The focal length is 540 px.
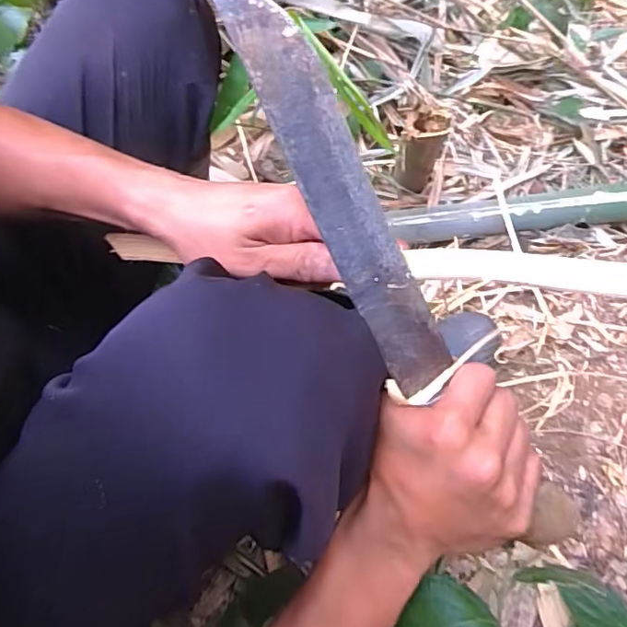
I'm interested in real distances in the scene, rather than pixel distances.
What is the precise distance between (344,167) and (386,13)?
2.255ft

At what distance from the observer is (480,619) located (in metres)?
0.308

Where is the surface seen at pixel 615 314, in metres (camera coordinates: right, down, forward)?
(0.410, 0.000, 0.694)

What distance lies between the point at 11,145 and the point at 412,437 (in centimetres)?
30.0

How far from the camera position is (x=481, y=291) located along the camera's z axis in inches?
28.47

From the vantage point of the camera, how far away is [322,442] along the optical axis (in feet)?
0.751

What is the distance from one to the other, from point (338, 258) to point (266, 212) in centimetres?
4.9

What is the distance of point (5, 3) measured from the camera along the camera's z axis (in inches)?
26.09

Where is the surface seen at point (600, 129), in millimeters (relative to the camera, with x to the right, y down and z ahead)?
(486, -312, 830)

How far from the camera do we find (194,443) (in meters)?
0.232

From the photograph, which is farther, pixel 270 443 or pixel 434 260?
pixel 434 260

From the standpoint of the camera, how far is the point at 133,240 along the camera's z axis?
392mm

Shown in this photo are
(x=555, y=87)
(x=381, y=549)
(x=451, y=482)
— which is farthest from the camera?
(x=555, y=87)

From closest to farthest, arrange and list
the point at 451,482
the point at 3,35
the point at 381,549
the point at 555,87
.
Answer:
the point at 451,482 → the point at 381,549 → the point at 3,35 → the point at 555,87

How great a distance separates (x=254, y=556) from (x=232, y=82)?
1.665 feet

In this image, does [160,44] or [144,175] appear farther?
[160,44]

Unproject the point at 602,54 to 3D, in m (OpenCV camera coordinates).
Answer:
(0.593, -0.532, 0.987)

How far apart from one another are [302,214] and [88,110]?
254 mm

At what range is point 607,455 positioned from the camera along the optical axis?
59.3cm

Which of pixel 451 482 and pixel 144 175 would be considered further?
pixel 144 175

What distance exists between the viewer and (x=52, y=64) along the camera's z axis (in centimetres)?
42.7

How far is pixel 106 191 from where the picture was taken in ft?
1.079

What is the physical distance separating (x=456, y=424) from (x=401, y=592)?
0.348ft
